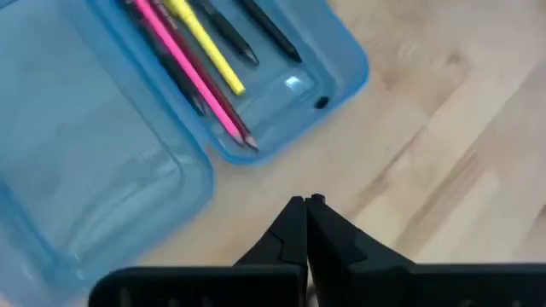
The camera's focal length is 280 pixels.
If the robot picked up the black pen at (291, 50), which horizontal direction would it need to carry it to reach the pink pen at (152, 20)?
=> left
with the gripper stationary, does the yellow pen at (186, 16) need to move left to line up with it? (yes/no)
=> No
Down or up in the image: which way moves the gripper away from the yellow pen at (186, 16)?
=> down
